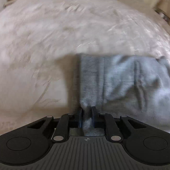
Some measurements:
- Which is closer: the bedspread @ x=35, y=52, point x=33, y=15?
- the bedspread @ x=35, y=52
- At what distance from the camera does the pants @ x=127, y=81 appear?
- 7 inches
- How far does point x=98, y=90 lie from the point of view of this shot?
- 6 inches
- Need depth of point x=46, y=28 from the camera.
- 9 inches
